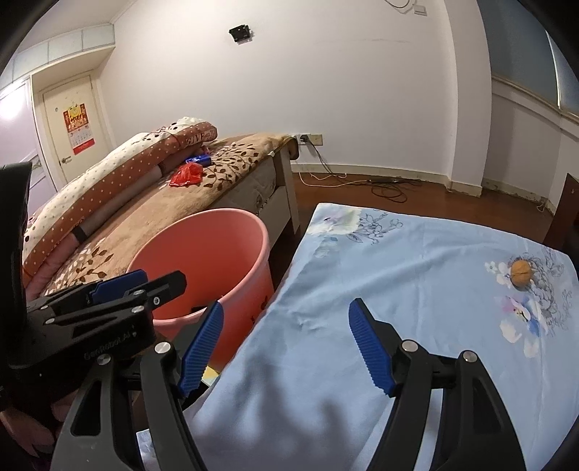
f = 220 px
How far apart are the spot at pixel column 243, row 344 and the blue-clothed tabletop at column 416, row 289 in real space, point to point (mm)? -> 197 millimeters
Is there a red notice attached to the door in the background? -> Yes, there is.
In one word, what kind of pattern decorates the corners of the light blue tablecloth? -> Floral
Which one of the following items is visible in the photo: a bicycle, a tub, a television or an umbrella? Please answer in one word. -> Tub
